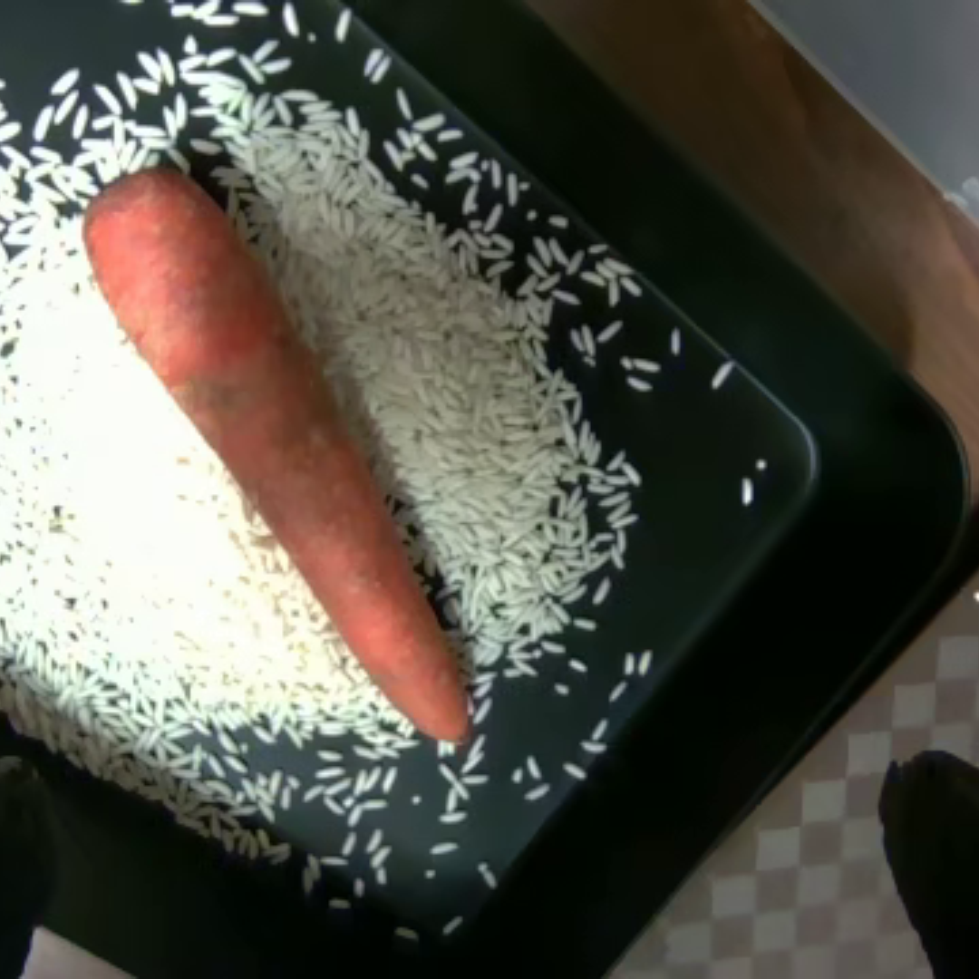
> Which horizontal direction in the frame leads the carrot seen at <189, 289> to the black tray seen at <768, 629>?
right
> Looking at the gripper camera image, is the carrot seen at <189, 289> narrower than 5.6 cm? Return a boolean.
true
